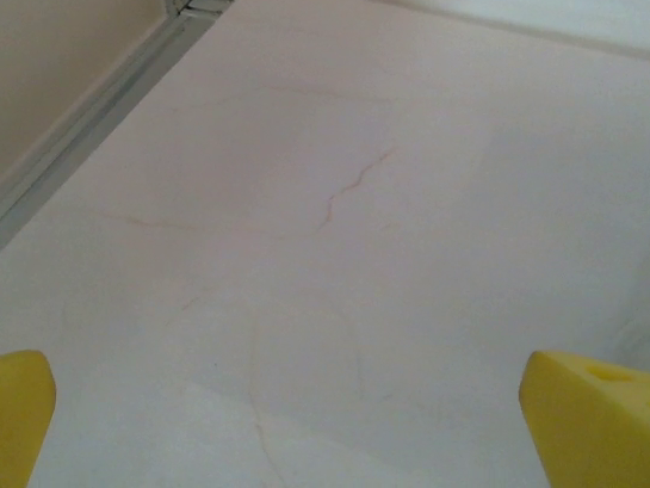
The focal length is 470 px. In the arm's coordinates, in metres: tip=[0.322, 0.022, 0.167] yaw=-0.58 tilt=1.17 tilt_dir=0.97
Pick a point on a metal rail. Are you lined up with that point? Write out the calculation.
Metal rail: pixel (53, 160)
Where the gripper would land, going straight down: below the picture
Offset right in the picture ≈ -0.173 m
Offset up in the picture ≈ 0.229 m
Picture right, in the arm's axes = (cos(yaw), sin(yaw)) = (cos(-0.58), sin(-0.58)) = (0.836, -0.548)
Picture up, in the arm's axes = (-sin(yaw), cos(yaw)) = (0.548, 0.836)
Move = offset right · picture right + offset up · picture up = -0.173 · (0.836, -0.548) + 0.229 · (0.548, 0.836) = (-0.019, 0.286) m
Target = tip + move = (0.322, 0.022) + (-0.019, 0.286) = (0.303, 0.308) m
Distance to move = √((-0.019)² + 0.286²) = 0.287 m
Lined up (within 0.02 m)? 0.287 ≥ 0.02, so no
